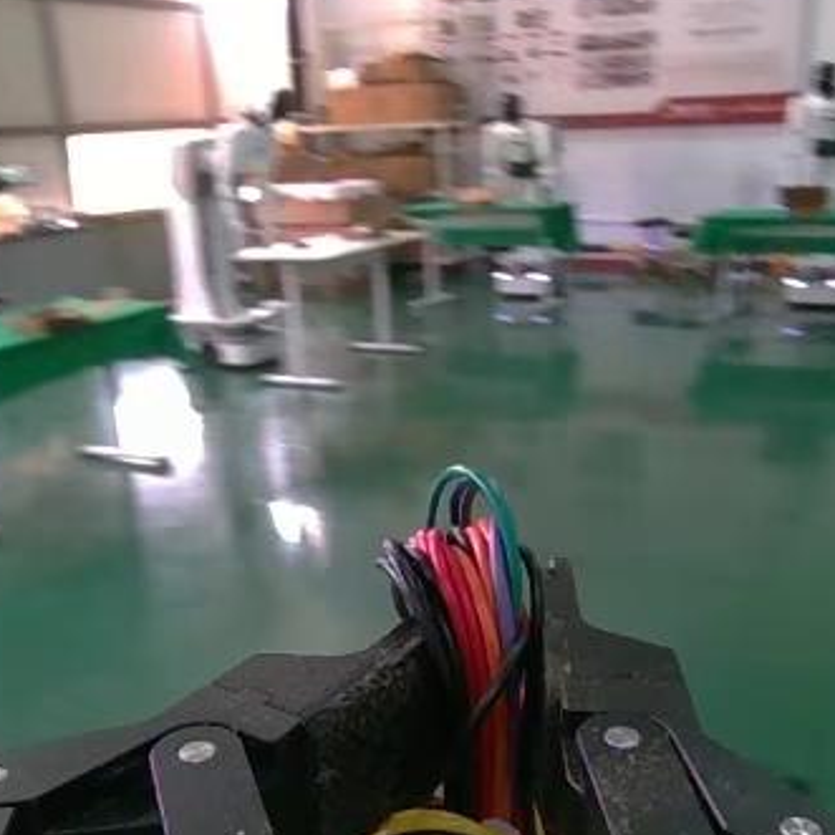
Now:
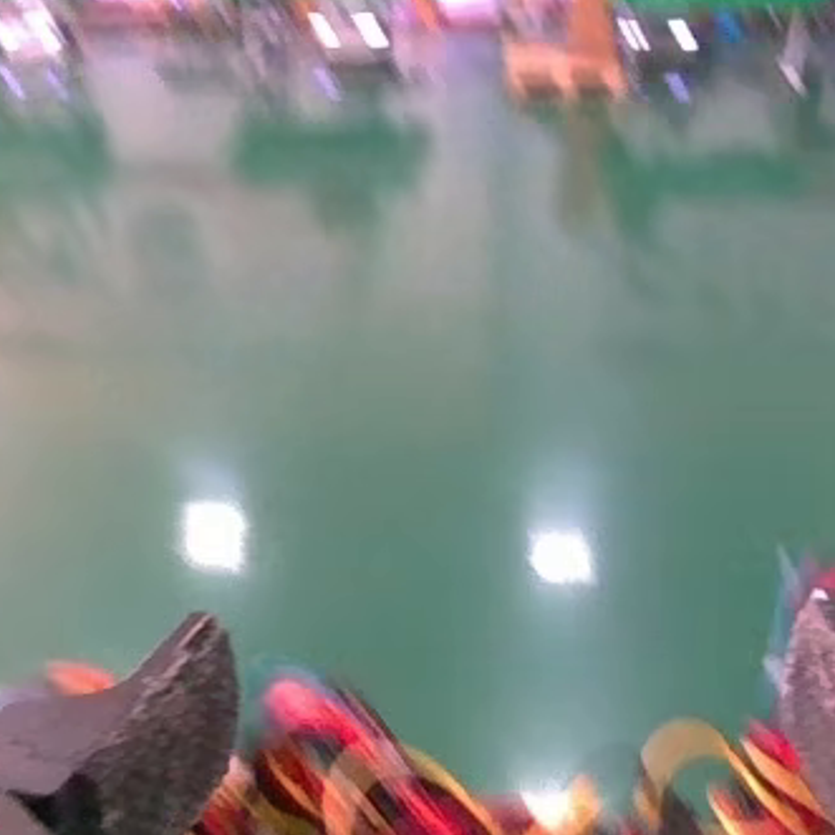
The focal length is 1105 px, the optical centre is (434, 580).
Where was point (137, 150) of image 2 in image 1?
[603, 382]
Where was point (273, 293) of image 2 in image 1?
[722, 521]
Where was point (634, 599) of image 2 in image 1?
out of view
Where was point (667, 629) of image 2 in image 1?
out of view
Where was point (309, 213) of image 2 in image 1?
[763, 449]
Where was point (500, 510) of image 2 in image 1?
out of view
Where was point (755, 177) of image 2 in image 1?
out of view
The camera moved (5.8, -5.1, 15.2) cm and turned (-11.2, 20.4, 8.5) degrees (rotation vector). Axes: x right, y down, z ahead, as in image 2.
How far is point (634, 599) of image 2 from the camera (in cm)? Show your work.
In image 1: out of view, so can't triangulate
Depth: about 214.1 cm
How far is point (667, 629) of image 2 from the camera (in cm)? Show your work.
In image 1: out of view, so can't triangulate
Depth: about 206.9 cm
